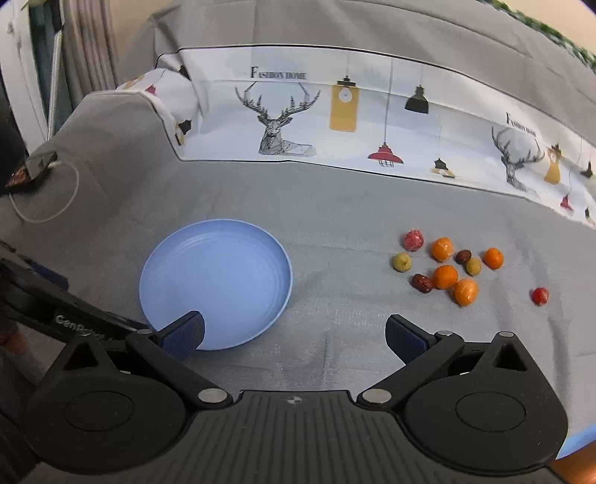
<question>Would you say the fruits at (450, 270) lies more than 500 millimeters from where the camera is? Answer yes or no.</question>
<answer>No.</answer>
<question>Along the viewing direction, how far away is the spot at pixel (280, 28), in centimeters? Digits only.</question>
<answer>47.8</answer>
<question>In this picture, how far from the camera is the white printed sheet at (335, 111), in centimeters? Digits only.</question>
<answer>57.1</answer>
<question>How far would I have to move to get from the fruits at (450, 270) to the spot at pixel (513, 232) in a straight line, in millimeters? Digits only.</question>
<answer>245</answer>
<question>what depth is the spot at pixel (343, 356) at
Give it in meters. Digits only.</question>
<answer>0.300</answer>
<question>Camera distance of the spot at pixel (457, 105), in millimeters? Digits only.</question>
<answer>497</answer>
